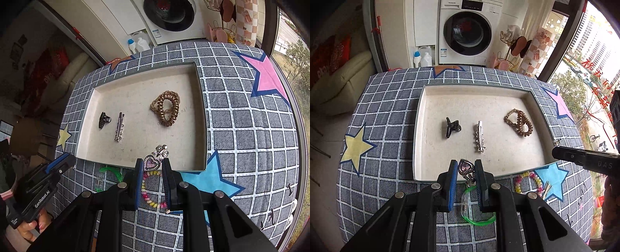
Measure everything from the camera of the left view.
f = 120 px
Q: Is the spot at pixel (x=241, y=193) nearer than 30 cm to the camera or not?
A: yes
